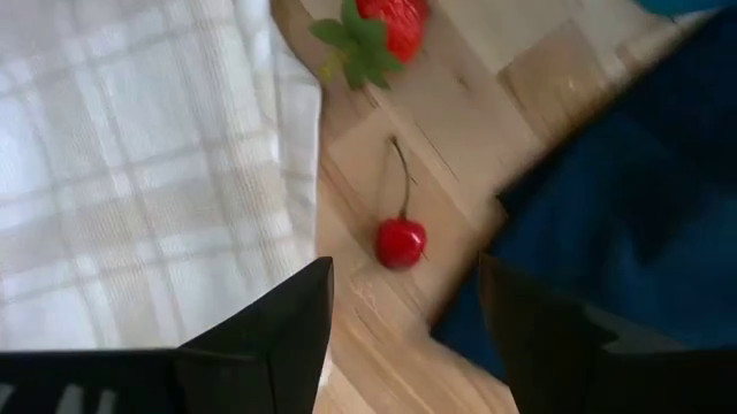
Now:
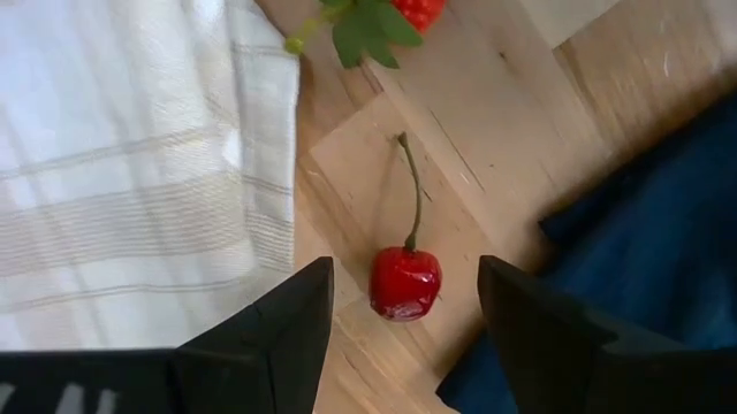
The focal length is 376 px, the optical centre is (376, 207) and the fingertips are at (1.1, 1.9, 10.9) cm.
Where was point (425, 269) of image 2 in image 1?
[414, 232]
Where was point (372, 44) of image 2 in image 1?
[370, 72]
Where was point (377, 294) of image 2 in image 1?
[381, 250]
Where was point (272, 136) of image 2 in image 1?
[301, 139]
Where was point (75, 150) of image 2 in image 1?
[166, 149]
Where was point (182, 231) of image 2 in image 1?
[241, 207]
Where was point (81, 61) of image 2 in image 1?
[177, 86]
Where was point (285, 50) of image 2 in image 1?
[310, 80]
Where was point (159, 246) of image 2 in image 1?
[223, 220]
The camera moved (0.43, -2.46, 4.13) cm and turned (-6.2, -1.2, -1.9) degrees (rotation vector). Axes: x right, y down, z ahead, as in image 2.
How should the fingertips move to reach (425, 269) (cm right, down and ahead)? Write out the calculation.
Same point in image 1: (414, 232)
Lens distortion: small
With the camera's turn undone = (414, 232) rotated by (6.2, 1.2, 1.9) degrees = (422, 193)
Shift in y = 193 - 269 = -76 px
Pixels from centre = 193 - 207 = -14 px
Depth = (focal length · move down - pixels from centre · move ahead) / shift = (376 · (-2.46) - (-14) · 4.13) / (-76) = (-924.96 - (-57.82)) / (-76) = -867.14 / (-76) = 11.4 cm
Right of the camera = (x - centre x) · depth / focal length = (425 - 376) · 11.4 / 376 = 1.5 cm
Down from the camera = (y - centre y) · depth / focal length = (269 - 207) · 11.4 / 376 = 1.9 cm
From the fingertips = (right, down, depth) - fingertips = (1.5, 1.9, 11.4) - (1.1, 1.9, 10.9) = (0.4, 0.0, 0.5) cm
Between the fingers? yes
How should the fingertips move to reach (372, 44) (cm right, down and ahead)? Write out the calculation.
Same point in image 1: (370, 72)
Lens distortion: small
With the camera's turn undone = (370, 72) rotated by (6.2, 1.2, 1.9) degrees = (383, 24)
Shift in y = 24 - 44 = -20 px
Pixels from centre = 24 - 207 = -183 px
Depth = (focal length · move down - pixels from centre · move ahead) / shift = (376 · (-2.46) - (-183) · 4.13) / (-20) = (-924.96 - (-755.79)) / (-20) = -169.17 / (-20) = 8.5 cm
Right of the camera = (x - centre x) · depth / focal length = (372 - 376) · 8.5 / 376 = -0.1 cm
Down from the camera = (y - centre y) · depth / focal length = (44 - 207) · 8.5 / 376 = -3.7 cm
From the fingertips = (right, down, depth) - fingertips = (-0.1, -3.7, 8.5) - (1.1, 1.9, 10.9) = (-1.2, -5.6, -2.4) cm
Between the fingers? no
